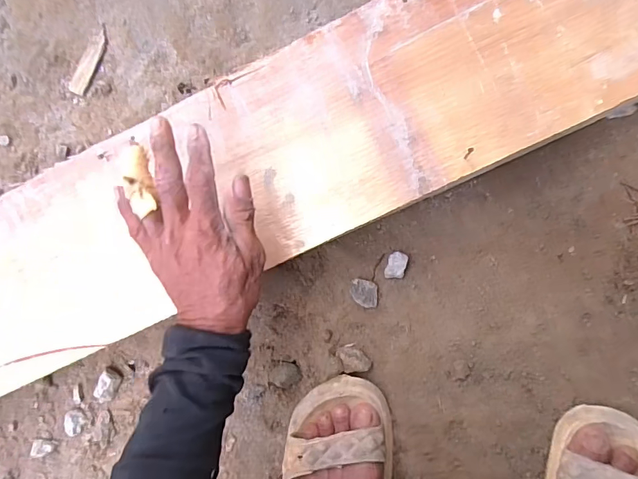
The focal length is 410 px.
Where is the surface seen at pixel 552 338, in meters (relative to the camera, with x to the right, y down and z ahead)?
(0.251, 0.107, 0.445)

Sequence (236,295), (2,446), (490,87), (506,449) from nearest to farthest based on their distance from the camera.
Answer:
(236,295) → (490,87) → (506,449) → (2,446)

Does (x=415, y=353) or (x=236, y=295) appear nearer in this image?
(x=236, y=295)

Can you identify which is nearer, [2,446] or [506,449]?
[506,449]

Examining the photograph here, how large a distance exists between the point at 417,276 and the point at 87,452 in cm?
44.7

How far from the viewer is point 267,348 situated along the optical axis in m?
0.479

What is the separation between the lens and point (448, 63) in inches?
15.75

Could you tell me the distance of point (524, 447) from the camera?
44.1cm

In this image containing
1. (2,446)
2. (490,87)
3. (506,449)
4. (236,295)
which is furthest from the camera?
(2,446)

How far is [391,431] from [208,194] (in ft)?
1.048

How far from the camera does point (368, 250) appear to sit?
0.469 meters

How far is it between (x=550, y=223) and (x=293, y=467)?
371mm

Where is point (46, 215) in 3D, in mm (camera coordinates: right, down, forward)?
(-297, -26, 451)

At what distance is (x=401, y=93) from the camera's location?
0.402m

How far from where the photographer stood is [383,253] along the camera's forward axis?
1.537 ft

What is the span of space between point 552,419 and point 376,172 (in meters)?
0.322

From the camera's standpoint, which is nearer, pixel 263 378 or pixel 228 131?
pixel 228 131

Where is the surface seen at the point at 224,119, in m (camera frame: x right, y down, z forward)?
(-0.098, -0.124, 0.427)

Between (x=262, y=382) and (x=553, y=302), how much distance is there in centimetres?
33.5

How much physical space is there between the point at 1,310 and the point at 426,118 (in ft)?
1.657

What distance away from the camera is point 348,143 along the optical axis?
408 mm

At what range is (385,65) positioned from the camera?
0.407 metres

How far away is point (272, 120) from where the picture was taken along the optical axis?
422mm
